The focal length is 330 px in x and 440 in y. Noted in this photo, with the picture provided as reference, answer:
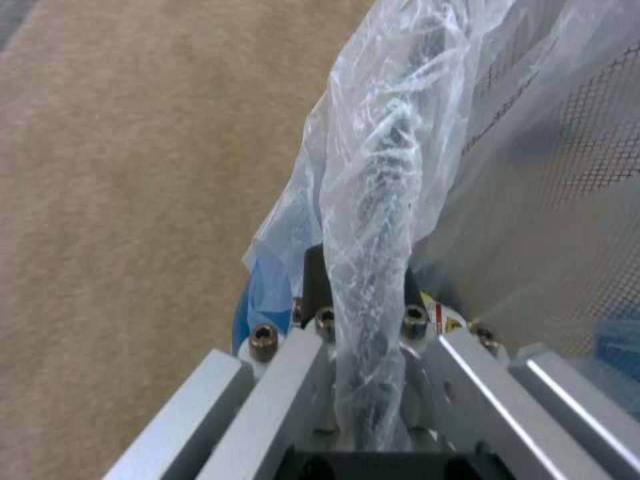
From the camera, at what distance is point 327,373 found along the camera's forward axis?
3.78 inches

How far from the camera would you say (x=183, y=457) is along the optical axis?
2.52 inches

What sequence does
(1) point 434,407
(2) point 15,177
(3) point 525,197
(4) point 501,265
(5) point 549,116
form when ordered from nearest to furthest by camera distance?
1. (1) point 434,407
2. (5) point 549,116
3. (3) point 525,197
4. (4) point 501,265
5. (2) point 15,177

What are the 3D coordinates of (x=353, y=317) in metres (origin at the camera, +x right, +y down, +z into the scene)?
(0.010, 0.018, 0.102)

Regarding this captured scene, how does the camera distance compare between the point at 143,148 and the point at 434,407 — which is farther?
the point at 143,148

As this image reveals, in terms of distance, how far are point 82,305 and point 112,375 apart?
0.065m

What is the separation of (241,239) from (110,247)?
0.140 m

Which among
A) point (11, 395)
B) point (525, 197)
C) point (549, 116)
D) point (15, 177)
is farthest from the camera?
point (15, 177)

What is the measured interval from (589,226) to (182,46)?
0.458 metres

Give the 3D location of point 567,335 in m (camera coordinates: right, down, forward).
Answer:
(0.163, 0.046, 0.214)

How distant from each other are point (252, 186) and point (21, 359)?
0.858 ft

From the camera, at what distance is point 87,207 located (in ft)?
1.167

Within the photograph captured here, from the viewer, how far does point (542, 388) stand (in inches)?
3.03

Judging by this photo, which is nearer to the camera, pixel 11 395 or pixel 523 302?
pixel 523 302

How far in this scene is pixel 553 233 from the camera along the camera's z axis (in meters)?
0.202

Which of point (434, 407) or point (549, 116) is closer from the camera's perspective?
point (434, 407)

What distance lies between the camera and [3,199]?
34.5cm

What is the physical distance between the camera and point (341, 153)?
0.115 metres

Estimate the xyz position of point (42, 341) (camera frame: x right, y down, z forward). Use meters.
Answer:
(-0.277, 0.074, 0.317)

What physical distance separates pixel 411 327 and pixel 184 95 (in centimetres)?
40.0

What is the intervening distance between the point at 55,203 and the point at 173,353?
0.606ft

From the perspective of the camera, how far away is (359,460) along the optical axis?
2.55 inches

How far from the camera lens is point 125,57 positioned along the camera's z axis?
411 millimetres
